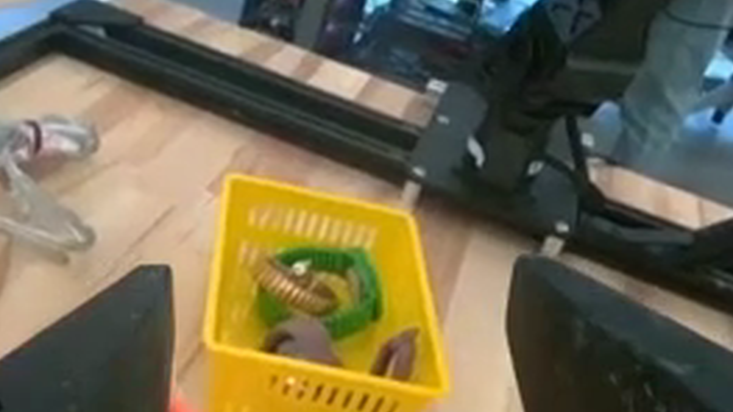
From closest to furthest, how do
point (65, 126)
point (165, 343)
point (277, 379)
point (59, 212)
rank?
point (165, 343)
point (277, 379)
point (59, 212)
point (65, 126)

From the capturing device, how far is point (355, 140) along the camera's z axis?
0.704 m

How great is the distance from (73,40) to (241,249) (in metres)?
0.303

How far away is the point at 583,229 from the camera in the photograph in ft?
2.219

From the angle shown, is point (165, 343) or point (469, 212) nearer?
point (165, 343)

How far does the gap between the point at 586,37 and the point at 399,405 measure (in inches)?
11.54

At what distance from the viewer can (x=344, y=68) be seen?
0.847m

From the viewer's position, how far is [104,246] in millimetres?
519

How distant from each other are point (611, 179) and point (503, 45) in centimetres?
21.0

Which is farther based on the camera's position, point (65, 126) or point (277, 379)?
point (65, 126)

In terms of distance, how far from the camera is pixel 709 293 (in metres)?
0.671

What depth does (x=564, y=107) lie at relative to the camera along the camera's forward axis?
63.9 cm

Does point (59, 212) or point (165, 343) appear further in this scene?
point (59, 212)

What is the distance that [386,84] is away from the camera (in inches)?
32.99

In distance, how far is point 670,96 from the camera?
7.859ft

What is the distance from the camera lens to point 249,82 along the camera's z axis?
2.435 feet

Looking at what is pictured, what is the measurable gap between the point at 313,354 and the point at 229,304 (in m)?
0.066

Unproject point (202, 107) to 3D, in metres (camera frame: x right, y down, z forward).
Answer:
(-0.132, -0.079, 0.706)

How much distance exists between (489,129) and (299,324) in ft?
0.860

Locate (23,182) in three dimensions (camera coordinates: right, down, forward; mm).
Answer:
(-199, -13, 504)

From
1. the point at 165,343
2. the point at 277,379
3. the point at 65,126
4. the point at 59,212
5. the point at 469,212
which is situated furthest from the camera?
the point at 469,212

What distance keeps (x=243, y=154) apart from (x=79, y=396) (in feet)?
1.974

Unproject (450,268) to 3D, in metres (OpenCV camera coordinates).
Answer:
(0.053, 0.041, 0.617)
